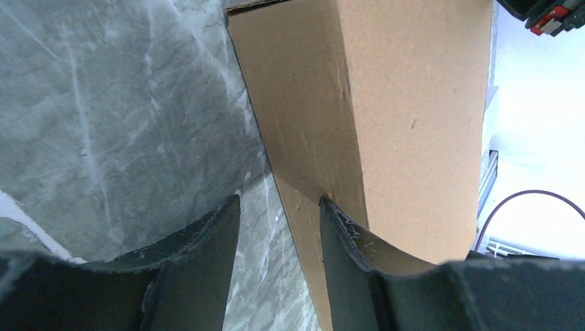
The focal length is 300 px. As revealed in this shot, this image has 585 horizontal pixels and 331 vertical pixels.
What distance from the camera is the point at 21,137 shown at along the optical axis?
0.090m

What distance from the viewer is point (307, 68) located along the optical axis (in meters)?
0.117

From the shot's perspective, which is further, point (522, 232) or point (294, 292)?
point (522, 232)

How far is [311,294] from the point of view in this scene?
8.61 inches

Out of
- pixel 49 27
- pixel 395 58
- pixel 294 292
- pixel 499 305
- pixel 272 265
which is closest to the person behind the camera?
pixel 499 305

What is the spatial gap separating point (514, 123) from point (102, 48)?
713mm

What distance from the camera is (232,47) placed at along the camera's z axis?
13.7 centimetres

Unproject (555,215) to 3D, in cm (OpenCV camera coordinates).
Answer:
(58.5, 10.7, 65.2)

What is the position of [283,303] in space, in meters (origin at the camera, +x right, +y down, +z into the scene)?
(-0.005, 0.092, 0.199)

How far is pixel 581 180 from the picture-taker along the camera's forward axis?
57.9 centimetres

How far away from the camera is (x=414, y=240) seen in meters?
0.180

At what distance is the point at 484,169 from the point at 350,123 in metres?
0.599

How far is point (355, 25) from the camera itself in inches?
4.15

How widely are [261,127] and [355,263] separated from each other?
10.0 cm

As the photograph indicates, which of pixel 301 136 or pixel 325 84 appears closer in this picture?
pixel 325 84

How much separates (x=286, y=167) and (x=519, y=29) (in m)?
0.561

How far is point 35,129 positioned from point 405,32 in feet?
0.475

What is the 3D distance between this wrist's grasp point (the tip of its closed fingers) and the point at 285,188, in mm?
21

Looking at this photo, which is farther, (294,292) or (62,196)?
(294,292)

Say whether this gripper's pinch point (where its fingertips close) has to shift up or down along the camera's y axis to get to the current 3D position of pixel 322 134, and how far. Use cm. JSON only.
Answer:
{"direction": "up", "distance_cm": 3.2}

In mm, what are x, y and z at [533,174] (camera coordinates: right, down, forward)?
(518, 14, 631)

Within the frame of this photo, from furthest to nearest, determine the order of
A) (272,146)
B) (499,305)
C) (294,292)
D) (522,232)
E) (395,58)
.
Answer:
(522,232)
(294,292)
(272,146)
(395,58)
(499,305)

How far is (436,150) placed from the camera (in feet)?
0.589

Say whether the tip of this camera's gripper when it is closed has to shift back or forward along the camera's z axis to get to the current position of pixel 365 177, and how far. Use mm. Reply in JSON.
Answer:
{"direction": "back", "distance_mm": 21}

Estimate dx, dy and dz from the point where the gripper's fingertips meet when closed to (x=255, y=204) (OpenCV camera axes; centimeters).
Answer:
(-1.4, 0.3, 1.5)

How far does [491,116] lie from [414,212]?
1.245ft

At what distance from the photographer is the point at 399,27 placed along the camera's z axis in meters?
0.127
